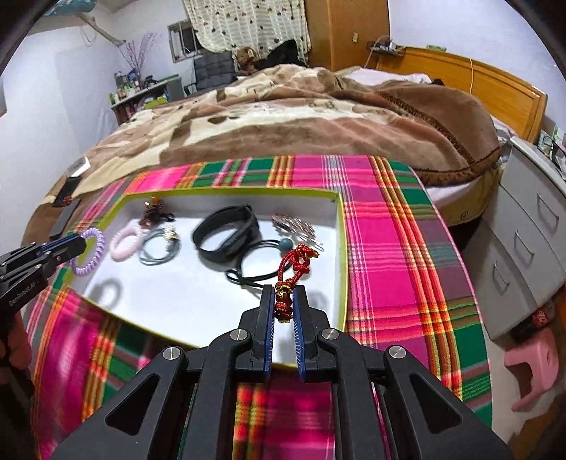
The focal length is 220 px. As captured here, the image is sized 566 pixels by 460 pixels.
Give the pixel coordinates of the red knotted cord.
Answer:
(295, 264)

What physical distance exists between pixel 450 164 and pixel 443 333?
507 millimetres

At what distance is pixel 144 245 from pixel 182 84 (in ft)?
8.401

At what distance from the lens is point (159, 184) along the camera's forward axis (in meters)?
0.308

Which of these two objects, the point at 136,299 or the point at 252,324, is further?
the point at 136,299

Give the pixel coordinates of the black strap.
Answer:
(226, 233)

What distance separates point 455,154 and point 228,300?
2.049 ft

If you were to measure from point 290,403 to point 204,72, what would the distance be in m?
2.642

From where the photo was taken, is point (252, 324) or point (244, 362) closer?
point (244, 362)

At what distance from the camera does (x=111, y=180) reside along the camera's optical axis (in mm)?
502

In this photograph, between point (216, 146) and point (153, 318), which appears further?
point (216, 146)

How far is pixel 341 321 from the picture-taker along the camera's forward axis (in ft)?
0.381

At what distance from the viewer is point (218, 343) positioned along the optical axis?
0.067 m

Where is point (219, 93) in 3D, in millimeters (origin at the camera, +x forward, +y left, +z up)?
(959, 336, 783)

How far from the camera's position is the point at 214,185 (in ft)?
0.925

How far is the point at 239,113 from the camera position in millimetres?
678

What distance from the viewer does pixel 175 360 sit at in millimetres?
56

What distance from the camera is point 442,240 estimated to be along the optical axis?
18.4 cm

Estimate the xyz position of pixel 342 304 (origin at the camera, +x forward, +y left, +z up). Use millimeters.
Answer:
(124, -37, -41)
